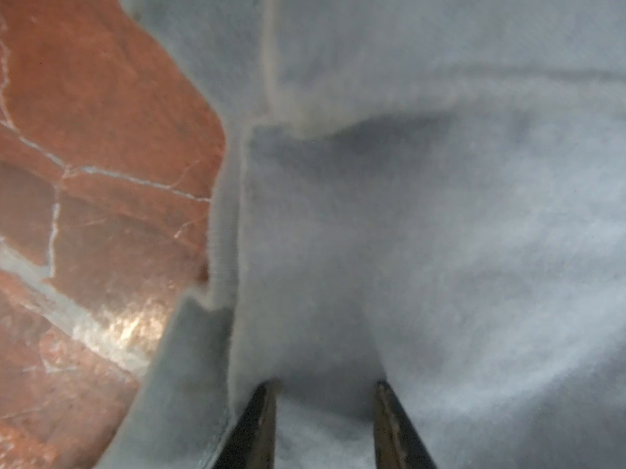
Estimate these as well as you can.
estimated depth of the point at x=566, y=424	3.8 in
the point at x=148, y=146 distance to camera	3.3 in
camera-to-point at x=231, y=230 distance	3.4 in
farther one between the point at x=10, y=61 and the point at x=402, y=386	the point at x=402, y=386
depth of the point at x=560, y=222	3.2 in
lens-to-point at x=41, y=246 distance	3.4 in
Distance (the point at x=402, y=386, the point at x=231, y=230)	2.4 in
